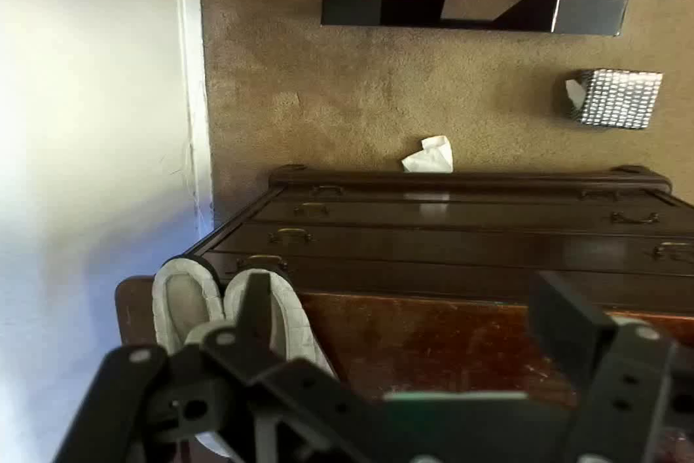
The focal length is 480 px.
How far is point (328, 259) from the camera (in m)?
0.674
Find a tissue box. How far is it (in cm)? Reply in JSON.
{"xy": [621, 90], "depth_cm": 100.2}
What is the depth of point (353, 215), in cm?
90.8
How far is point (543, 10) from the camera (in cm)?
100.4
